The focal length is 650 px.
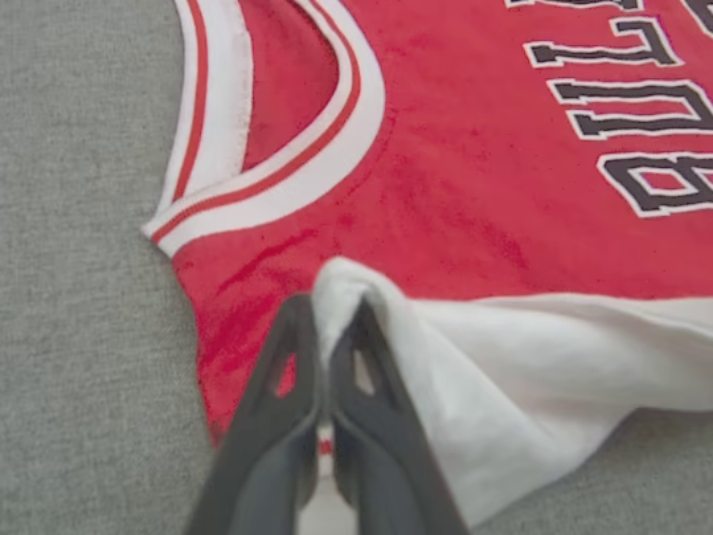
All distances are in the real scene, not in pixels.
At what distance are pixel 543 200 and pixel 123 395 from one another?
140 millimetres

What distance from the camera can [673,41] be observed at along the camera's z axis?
26.7 cm

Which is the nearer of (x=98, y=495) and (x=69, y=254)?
(x=98, y=495)

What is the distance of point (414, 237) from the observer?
0.196 meters

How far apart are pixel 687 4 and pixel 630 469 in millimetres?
206

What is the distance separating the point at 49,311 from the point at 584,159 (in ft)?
0.578

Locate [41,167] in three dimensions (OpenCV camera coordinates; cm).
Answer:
(-9.6, -3.1, 18.8)

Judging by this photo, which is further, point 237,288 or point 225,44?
point 225,44

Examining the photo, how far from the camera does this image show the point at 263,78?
218 millimetres

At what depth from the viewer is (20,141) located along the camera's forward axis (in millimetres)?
191

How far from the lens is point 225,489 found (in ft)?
0.226

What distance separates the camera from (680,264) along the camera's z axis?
21.0cm

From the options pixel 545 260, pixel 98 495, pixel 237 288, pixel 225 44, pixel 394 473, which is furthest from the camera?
pixel 225 44

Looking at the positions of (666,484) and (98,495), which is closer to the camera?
(98,495)

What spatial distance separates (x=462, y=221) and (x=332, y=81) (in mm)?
67

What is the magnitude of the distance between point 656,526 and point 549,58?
163 mm

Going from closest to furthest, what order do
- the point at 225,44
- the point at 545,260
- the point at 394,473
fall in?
the point at 394,473 → the point at 545,260 → the point at 225,44

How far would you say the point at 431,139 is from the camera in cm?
21.5

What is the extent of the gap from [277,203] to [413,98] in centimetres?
6.7

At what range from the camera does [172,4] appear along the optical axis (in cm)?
23.3

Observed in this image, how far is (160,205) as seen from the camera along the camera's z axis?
0.187m

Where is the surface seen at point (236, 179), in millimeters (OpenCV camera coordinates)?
(-37, -27, 193)

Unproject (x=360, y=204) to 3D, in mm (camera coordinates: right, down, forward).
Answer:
(1, -19, 197)
